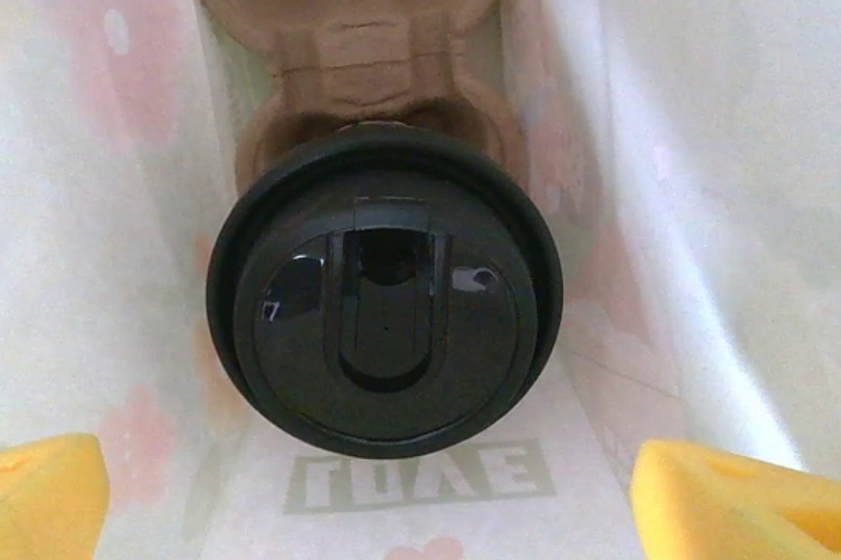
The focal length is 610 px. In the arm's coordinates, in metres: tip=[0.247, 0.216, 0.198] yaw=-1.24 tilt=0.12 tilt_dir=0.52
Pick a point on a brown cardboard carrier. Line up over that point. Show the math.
Brown cardboard carrier: at (343, 2)
Where the gripper would land: (375, 324)
Offset right in the picture ≈ -0.013 m
Offset up in the picture ≈ 0.073 m
Picture right, in the arm's axes = (cos(yaw), sin(yaw)) = (cos(-1.24), sin(-1.24)) = (0.325, -0.946)
Picture up, in the arm's axes = (-sin(yaw), cos(yaw)) = (0.946, 0.325)
Move = offset right × picture right + offset up × picture up = -0.013 × (0.325, -0.946) + 0.073 × (0.946, 0.325) = (0.065, 0.036) m
Goal = tip + move = (0.247, 0.216) + (0.065, 0.036) = (0.312, 0.252) m
Length of the move = √(0.065² + 0.036²) = 0.074 m
Lined up to begin with (within 0.02 m)? 0.074 ≥ 0.02, so no
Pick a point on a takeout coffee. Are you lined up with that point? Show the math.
Takeout coffee: at (382, 307)
Where the gripper would land: (375, 324)
Offset right in the picture ≈ 0.002 m
Offset up in the picture ≈ 0.005 m
Picture right, in the arm's axes = (cos(yaw), sin(yaw)) = (cos(-1.24), sin(-1.24)) = (0.325, -0.946)
Picture up, in the arm's axes = (-sin(yaw), cos(yaw)) = (0.946, 0.325)
Move = offset right × picture right + offset up × picture up = 0.002 × (0.325, -0.946) + 0.005 × (0.946, 0.325) = (0.005, 0.000) m
Goal = tip + move = (0.247, 0.216) + (0.005, 0.000) = (0.252, 0.216) m
Length of the move = √(0.005² + 0.000²) = 0.005 m
Lined up (within 0.02 m)? 0.005 < 0.02, so yes
